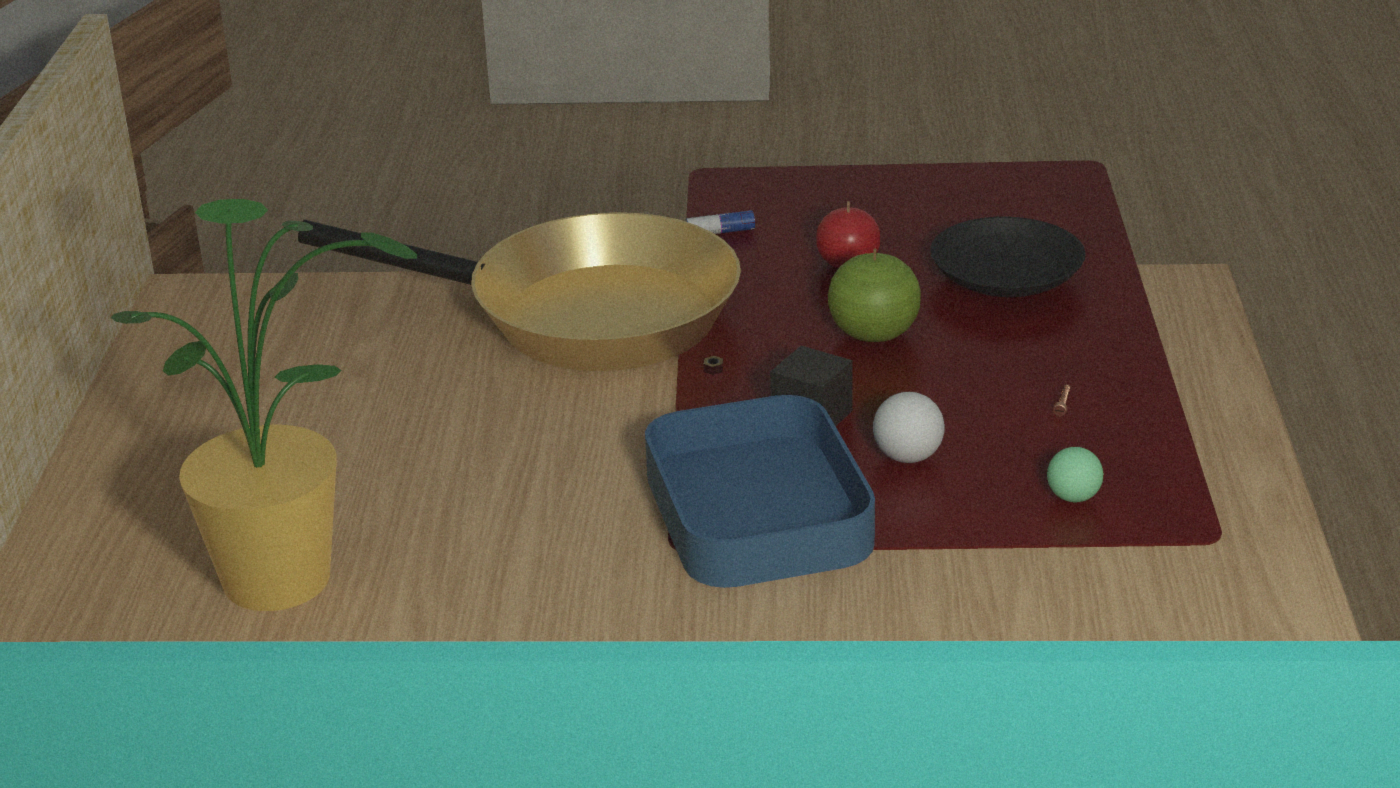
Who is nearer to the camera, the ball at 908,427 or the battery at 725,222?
the ball
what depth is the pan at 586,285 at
approximately 2.02 m
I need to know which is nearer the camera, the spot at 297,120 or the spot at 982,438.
the spot at 982,438
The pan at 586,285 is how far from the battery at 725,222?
approximately 0.16 m
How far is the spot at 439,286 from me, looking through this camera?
approximately 2.04 m
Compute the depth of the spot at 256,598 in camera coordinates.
approximately 1.61 m
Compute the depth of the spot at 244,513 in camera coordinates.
approximately 1.55 m
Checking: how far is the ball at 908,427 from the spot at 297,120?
approximately 2.50 m
